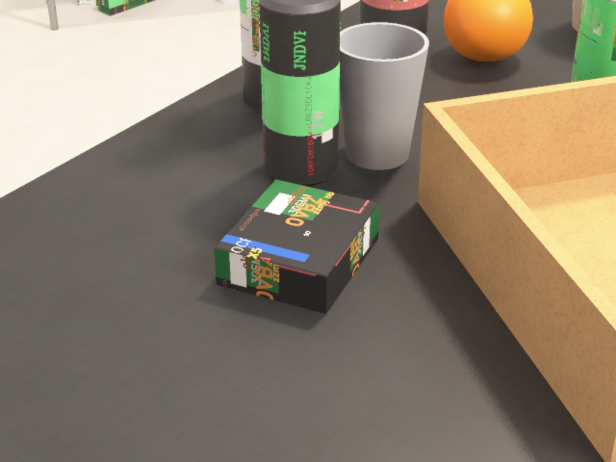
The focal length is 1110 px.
<question>So how far is the cup at pixel (380, 91) from the can at pixel (300, 89)? Round it.</question>
<answer>roughly 6 cm</answer>
<question>Please report the distance between the lens and the surface at (315, 360). Round it.</question>
<answer>roughly 62 cm</answer>
<question>In this picture, how far from the camera is the can at pixel (300, 89)? Round it.</question>
<answer>roughly 73 cm</answer>
<question>Work out how far the box at pixel (297, 245) is from the camera's viewpoint. Round it.</question>
<answer>roughly 66 cm</answer>
